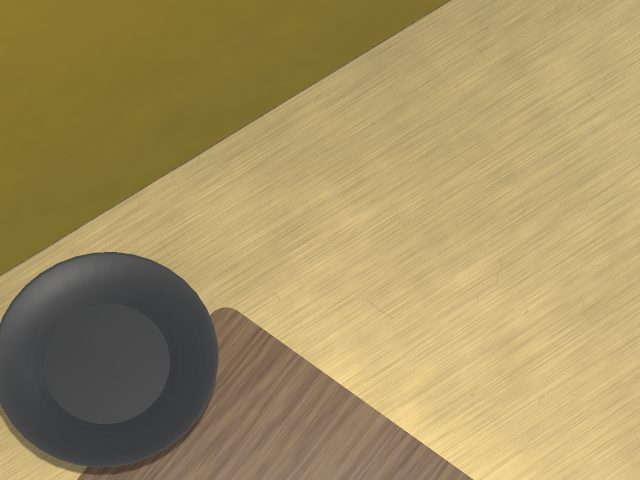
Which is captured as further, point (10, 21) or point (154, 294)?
point (10, 21)

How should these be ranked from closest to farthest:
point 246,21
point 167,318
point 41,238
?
point 167,318, point 246,21, point 41,238

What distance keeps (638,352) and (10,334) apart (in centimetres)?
44.7

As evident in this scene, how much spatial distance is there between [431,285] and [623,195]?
0.159m

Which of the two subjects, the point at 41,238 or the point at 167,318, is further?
the point at 41,238

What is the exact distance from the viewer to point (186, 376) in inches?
62.55

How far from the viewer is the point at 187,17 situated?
1961mm

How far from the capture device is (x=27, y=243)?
85.29 inches

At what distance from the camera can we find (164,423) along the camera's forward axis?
61.99 inches

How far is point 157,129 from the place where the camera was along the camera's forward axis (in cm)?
212.6

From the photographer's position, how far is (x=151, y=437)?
1.570 meters

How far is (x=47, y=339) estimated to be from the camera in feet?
5.261

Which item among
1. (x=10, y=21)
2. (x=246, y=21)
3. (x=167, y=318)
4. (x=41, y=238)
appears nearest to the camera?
(x=167, y=318)

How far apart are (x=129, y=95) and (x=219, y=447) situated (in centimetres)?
53.1

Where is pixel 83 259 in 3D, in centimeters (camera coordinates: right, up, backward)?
(-16.9, -1.4, -161.3)

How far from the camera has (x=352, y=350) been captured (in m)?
1.608

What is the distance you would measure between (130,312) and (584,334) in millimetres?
325

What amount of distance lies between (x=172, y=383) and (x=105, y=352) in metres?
0.054

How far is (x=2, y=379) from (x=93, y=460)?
0.088m

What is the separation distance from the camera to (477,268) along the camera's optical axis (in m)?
1.632

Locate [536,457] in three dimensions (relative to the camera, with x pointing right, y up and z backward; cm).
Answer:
(15.2, -15.3, -158.1)

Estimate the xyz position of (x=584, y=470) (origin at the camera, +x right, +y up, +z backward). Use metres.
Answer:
(0.185, -0.161, -1.578)
